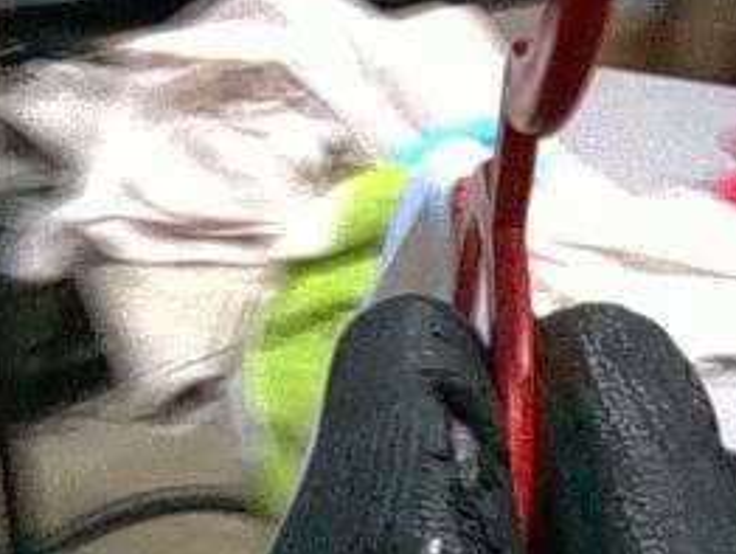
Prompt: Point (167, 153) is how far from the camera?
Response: 24.6 inches

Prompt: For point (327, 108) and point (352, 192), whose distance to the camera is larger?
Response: point (327, 108)

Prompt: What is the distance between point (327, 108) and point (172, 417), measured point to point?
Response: 7.6 inches

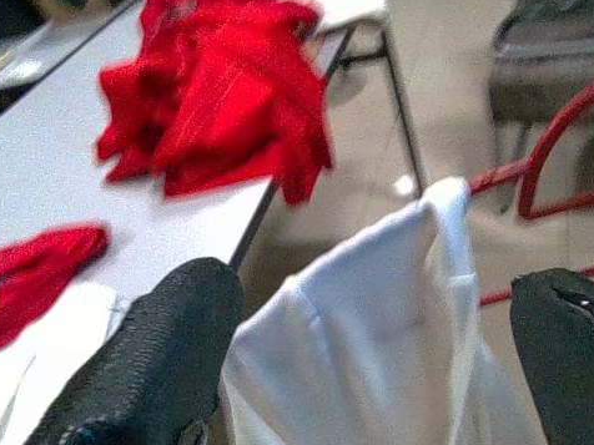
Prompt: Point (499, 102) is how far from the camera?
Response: 45.5 inches

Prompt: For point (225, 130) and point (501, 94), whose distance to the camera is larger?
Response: point (501, 94)

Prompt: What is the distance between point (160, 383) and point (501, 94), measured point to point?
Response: 48.0 inches

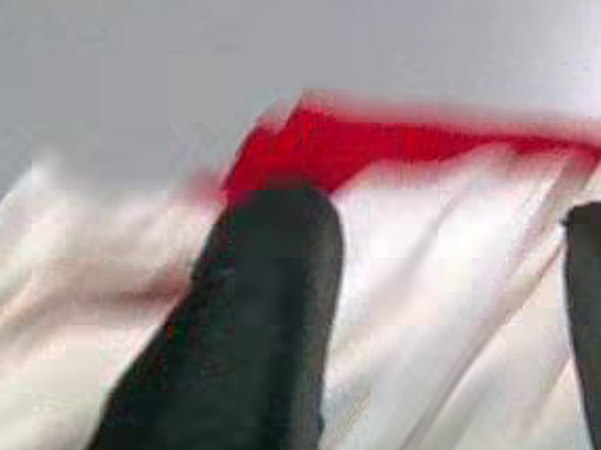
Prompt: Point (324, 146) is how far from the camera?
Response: 14.5 inches

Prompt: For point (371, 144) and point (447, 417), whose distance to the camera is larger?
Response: point (371, 144)

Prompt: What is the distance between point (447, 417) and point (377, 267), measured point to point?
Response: 1.8 inches

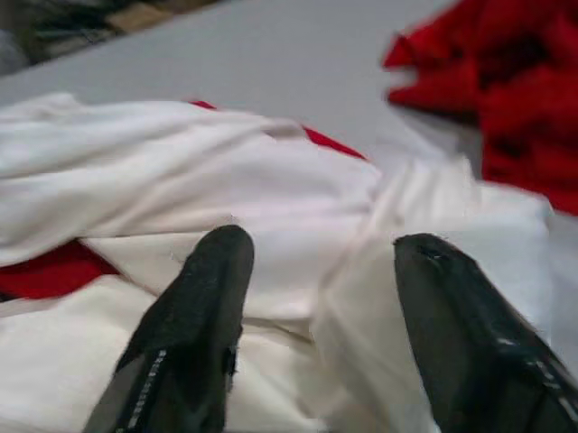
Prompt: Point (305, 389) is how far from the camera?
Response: 5.0 inches

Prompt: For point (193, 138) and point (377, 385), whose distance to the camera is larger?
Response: point (193, 138)

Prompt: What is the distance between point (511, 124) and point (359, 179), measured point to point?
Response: 4.5 inches

